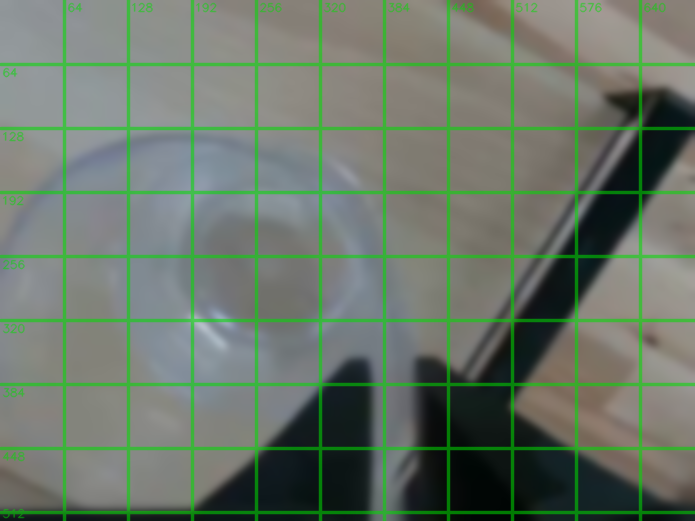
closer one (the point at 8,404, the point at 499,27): The point at 8,404
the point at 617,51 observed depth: 12.0 in
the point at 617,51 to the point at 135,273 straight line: 10.2 in
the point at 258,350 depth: 7.0 in
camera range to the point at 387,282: 7.2 in
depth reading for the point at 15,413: 7.5 in
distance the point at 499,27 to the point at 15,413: 10.6 in
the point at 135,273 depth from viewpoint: 6.9 in
